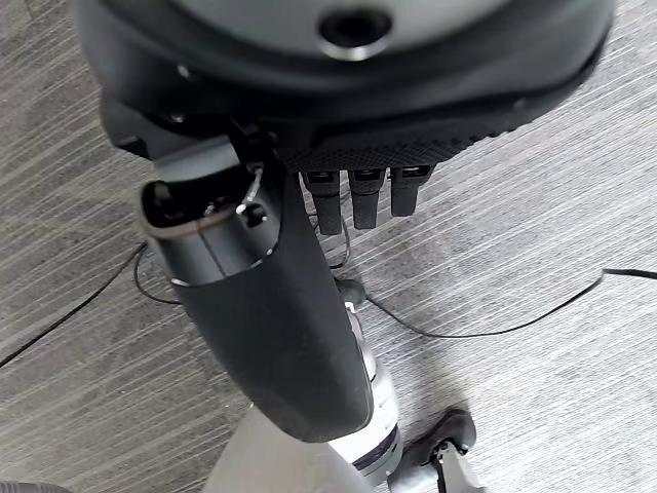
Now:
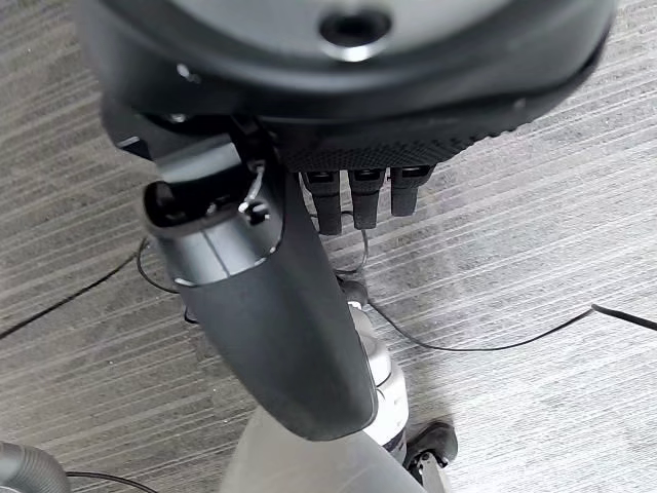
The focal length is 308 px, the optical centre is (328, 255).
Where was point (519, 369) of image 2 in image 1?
[529, 345]
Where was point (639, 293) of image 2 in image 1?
[640, 251]
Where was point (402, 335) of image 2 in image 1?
[405, 326]
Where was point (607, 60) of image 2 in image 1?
hidden
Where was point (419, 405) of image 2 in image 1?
[432, 394]
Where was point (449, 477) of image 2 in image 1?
[472, 463]
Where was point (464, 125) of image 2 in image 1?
on the gripper
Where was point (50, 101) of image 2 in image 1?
[32, 145]
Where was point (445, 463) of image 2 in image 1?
[465, 450]
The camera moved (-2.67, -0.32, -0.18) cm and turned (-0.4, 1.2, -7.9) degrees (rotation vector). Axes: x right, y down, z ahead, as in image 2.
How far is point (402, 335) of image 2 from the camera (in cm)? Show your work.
Match in image 1: (405, 326)
Lens distortion: small
Without the rotation = (405, 326) rotated by (0.4, -1.2, 7.9) degrees = (388, 333)
Shift in x = 388 − 402 = -14 px
Pixels from centre = 388 − 328 = 60 px
Depth = (focal length × move right − pixels from centre × move ahead) / shift = (308 × (-2.67) − 60 × (-0.18)) / (-14) = (-822.36 − (-10.8)) / (-14) = -811.56 / (-14) = 58.0 cm
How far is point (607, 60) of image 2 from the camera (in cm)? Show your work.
Match in image 1: hidden, so can't triangulate
Depth ≈ 53.4 cm
